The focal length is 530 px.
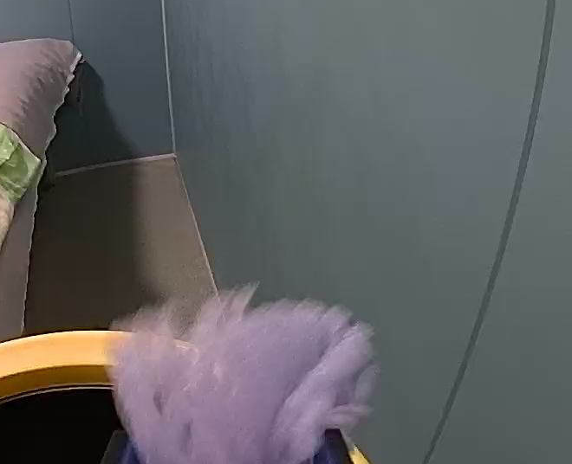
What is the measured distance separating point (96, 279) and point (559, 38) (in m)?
1.153

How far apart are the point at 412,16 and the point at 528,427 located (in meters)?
0.212

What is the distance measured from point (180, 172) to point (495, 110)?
55.71 inches

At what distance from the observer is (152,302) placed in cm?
110.2

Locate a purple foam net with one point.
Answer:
(238, 438)

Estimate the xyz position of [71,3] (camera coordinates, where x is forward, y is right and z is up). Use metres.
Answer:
(1.353, -0.590, 0.683)

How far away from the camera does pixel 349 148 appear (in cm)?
38.3

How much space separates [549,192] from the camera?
0.191 meters

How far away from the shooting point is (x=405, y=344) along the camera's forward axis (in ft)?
1.090

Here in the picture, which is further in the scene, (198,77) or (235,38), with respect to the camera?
(198,77)

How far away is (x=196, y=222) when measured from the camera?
135.5cm

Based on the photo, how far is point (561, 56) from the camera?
171mm

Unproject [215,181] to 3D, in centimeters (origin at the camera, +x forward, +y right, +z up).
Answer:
(102.9, -13.5, 10.0)

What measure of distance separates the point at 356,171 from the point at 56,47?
119.3 centimetres

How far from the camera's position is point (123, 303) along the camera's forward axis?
3.618ft

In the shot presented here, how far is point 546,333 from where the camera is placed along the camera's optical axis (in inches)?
7.85

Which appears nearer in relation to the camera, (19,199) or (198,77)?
(19,199)

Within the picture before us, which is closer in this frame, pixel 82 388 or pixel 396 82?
pixel 82 388
